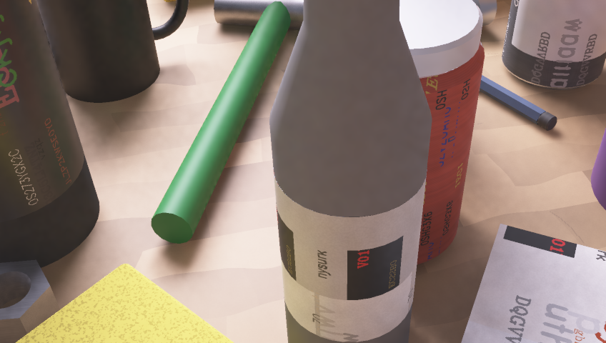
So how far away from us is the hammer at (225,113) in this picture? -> Relative to the camera, the hammer at (225,113) sits at a depth of 452 mm.
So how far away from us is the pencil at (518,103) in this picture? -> Relative to the camera, the pencil at (518,103) sits at a depth of 475 mm.
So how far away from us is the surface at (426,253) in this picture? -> Relative to the camera, the surface at (426,253) sits at a depth of 367 mm.
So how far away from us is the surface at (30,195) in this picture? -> Relative to the camera, the surface at (30,195) sits at a depth of 357 mm.
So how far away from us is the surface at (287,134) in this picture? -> Relative to the camera, the surface at (287,134) sits at a depth of 237 mm.
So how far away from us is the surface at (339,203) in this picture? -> Relative to the camera, the surface at (339,203) sits at a depth of 241 mm.
